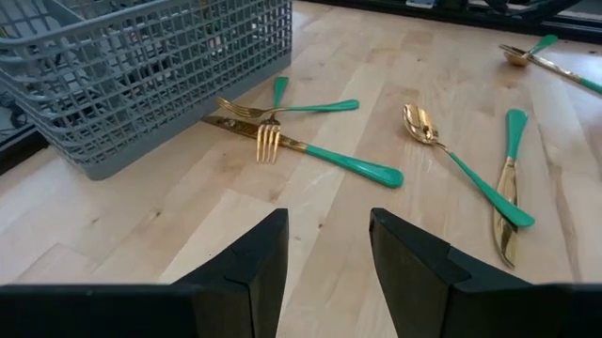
From the camera's view, to sweep the teal handle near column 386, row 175 away from the gripper, do you sweep to the right?
yes

Suppose the gripper grabbed at its current spot and missed the teal handle; from the camera's view, was the teal handle to the left or right of the miss?
right

